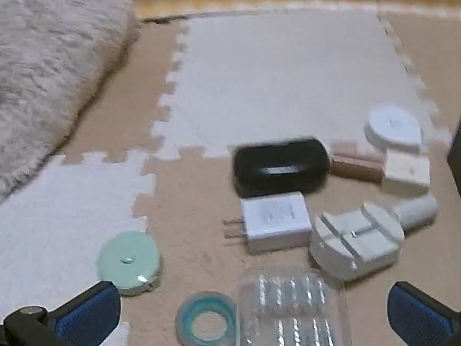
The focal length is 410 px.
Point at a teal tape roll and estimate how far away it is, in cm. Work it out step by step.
Pixel: (204, 323)
Opposite edges: (175, 325), (235, 325)
Apparent size = 235 - 175 = 60 px
True size ≈ 3.9 cm
Depth = focal length * true size / apparent size = 410 * 3.9 / 60 = 26.6 cm
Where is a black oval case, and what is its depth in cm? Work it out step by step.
Pixel: (281, 165)
Opposite edges: (232, 172), (330, 164)
Apparent size = sqrt((330 - 232)^2 + (172 - 164)^2) = 98 px
True size ≈ 7.9 cm
Depth = focal length * true size / apparent size = 410 * 7.9 / 98 = 33.1 cm
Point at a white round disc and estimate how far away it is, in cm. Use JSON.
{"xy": [394, 127], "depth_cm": 35.9}
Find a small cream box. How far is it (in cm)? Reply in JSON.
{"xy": [407, 172], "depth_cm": 31.6}
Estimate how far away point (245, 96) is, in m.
0.424
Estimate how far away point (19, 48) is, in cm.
31.1
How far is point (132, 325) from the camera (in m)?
0.263
